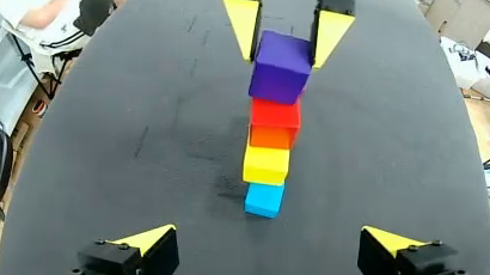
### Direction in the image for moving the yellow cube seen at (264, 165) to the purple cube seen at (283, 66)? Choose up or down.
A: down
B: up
B

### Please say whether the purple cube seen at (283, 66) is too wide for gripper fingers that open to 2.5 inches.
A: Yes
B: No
B

